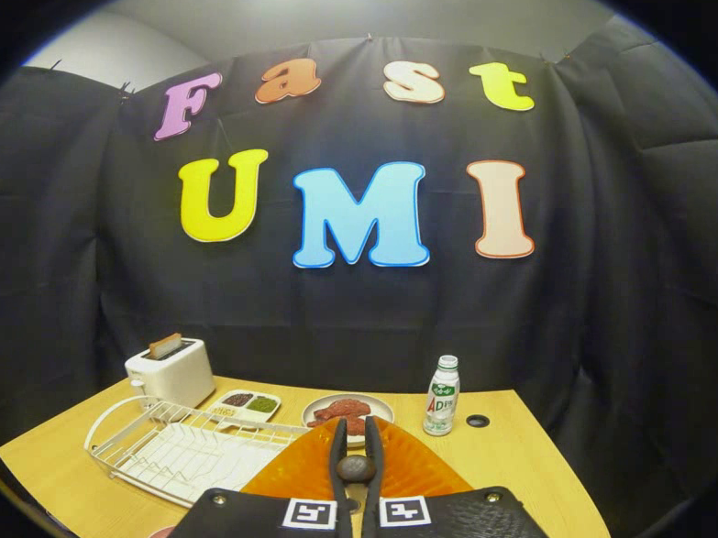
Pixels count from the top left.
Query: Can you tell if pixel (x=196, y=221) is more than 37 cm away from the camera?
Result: yes
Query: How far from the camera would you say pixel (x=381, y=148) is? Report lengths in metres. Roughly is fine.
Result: approximately 0.75 m
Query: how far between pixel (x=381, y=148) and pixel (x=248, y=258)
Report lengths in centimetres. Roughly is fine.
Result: approximately 50 cm
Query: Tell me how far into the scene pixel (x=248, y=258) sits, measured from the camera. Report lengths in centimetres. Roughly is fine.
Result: approximately 79 cm
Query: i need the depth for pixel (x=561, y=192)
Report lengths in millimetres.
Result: approximately 689 mm
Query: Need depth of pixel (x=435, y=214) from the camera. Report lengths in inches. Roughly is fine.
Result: approximately 29 in
